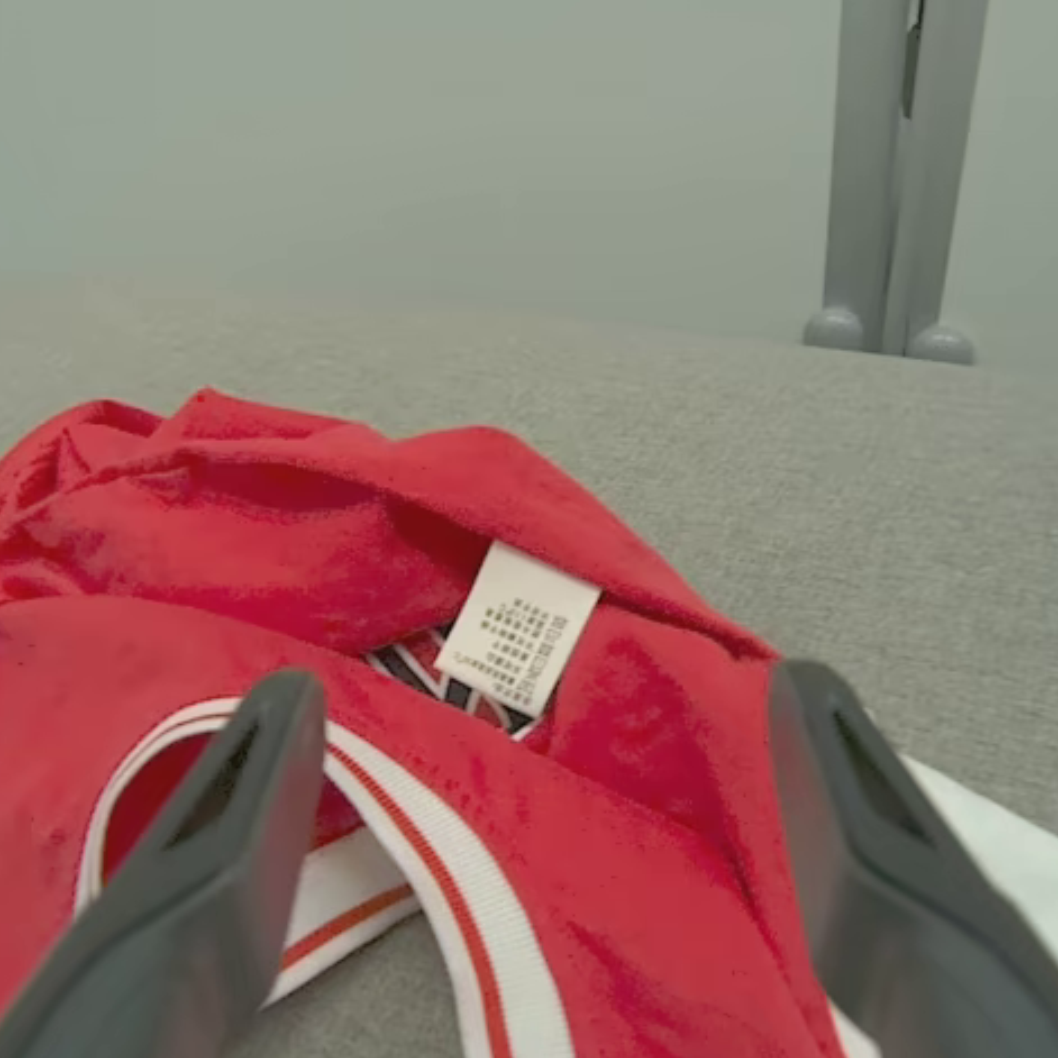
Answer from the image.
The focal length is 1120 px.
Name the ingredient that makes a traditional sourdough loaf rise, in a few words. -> A sourdough starter (wild yeast)
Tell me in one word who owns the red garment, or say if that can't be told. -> Unknown
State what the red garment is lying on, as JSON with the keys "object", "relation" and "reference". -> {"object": "red garment", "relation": "on", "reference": "grey fabric surface"}
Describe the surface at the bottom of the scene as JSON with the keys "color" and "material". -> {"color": "grey", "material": "fabric"}
Let me know the depth of the label @ (517, 627). Give it in inches. -> Approx. 9.7 inches.
Does the label @ (517, 627) measure less than 0.5 inches from side to side? -> Nope.
